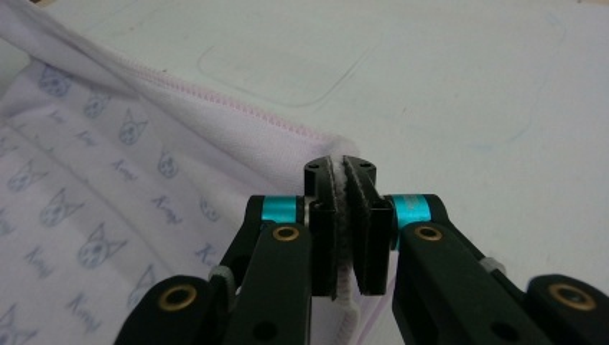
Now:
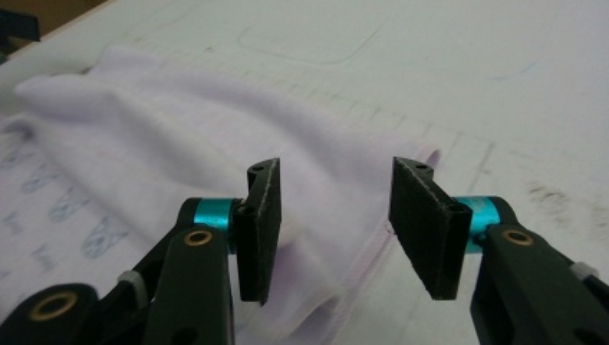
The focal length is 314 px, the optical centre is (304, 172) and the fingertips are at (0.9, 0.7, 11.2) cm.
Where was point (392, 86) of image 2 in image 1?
[365, 147]
